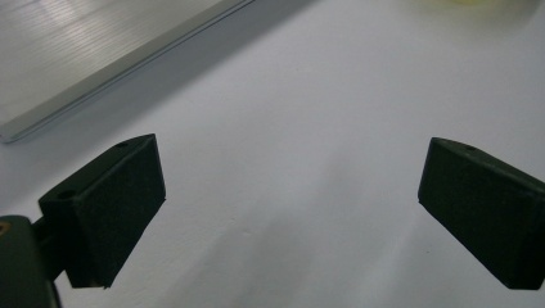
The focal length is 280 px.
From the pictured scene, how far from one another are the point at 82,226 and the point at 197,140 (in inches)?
4.39

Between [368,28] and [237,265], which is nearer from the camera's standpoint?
[237,265]

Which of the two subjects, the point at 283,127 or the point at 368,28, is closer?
the point at 283,127

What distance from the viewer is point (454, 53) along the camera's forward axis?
0.698ft

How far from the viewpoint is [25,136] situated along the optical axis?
0.564 ft

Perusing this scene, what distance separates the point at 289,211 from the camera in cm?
14.5

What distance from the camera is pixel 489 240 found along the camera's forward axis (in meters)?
0.07

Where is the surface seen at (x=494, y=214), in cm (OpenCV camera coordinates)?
(5.5, 1.5, 6.9)

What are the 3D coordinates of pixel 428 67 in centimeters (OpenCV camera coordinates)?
(11.5, -6.4, 20.4)

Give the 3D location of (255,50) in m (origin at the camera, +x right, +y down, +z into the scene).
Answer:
(-0.014, -0.080, 0.216)

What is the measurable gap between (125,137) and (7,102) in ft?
0.24

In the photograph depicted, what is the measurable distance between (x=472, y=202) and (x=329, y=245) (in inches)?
2.88

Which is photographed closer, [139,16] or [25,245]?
[25,245]

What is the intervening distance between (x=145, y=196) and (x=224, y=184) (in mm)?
71

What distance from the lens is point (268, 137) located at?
0.17 m

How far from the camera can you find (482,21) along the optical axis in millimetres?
234

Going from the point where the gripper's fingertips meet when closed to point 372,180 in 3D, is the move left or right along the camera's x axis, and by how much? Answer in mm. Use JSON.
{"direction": "right", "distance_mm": 45}

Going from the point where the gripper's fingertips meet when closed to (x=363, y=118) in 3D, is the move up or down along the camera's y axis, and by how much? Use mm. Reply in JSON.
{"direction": "up", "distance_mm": 25}

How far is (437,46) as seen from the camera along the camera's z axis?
0.22 m

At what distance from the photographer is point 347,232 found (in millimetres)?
139

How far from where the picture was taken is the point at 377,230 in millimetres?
139

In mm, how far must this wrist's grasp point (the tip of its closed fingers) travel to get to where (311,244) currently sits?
49

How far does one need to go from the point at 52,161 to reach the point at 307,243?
0.15 metres

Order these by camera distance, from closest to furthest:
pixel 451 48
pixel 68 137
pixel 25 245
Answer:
pixel 25 245 < pixel 68 137 < pixel 451 48

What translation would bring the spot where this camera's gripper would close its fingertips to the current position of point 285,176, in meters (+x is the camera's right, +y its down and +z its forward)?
(-0.002, 0.010, 0.045)

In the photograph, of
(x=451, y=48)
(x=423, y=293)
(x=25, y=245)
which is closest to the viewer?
(x=25, y=245)

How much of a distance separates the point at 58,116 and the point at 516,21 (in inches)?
14.13
